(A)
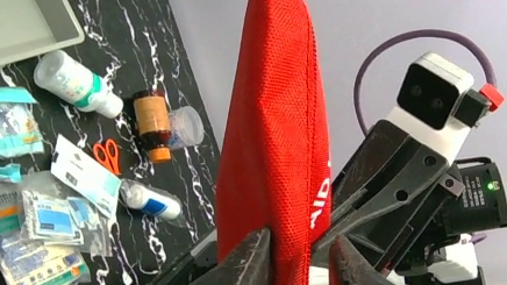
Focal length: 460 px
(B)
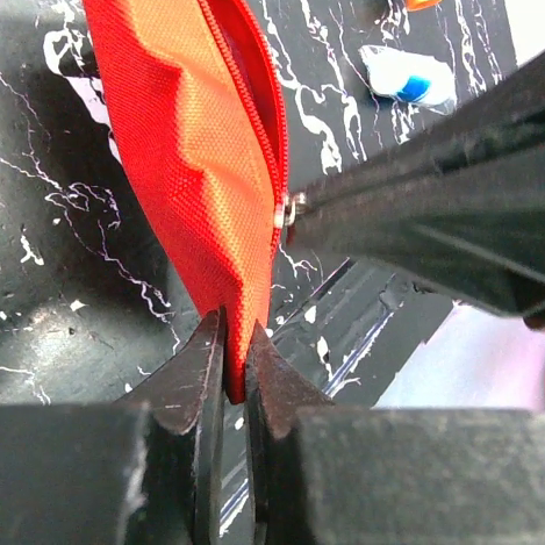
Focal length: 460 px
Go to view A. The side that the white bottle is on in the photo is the left.
